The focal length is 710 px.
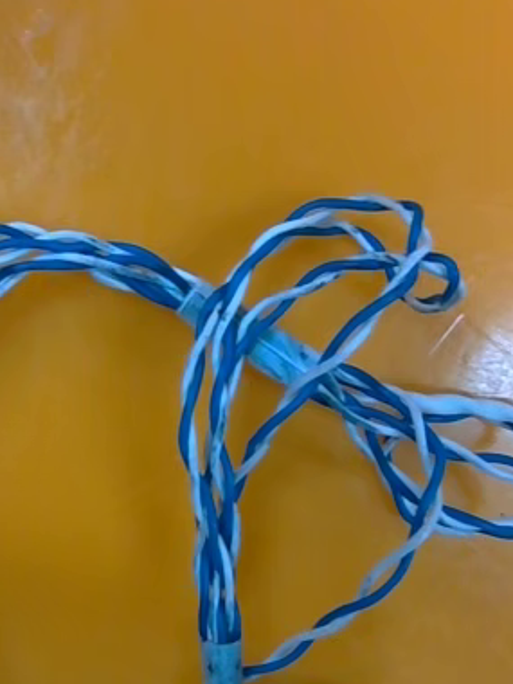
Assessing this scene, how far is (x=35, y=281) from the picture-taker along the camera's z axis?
0.097m

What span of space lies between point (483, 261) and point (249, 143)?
0.122 ft

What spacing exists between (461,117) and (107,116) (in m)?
0.049

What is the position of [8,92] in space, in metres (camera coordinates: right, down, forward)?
(-0.033, -0.033, 0.095)

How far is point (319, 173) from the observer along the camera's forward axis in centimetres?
10.2

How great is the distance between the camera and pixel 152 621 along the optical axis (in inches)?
4.00

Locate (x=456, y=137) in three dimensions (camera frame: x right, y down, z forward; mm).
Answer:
(27, -28, 104)

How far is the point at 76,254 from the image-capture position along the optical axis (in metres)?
0.094

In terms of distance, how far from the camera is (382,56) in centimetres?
10.2

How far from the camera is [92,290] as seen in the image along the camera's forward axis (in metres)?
0.098

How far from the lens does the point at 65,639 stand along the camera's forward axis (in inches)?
3.93

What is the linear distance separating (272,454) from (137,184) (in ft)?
0.138

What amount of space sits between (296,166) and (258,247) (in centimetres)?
1.3

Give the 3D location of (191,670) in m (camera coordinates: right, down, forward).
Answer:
(-0.010, 0.050, 0.103)

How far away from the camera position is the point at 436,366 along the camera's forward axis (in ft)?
0.347

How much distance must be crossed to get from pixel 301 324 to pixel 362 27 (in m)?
0.041

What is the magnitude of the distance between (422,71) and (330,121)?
1.4 cm

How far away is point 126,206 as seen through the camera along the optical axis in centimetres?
9.8
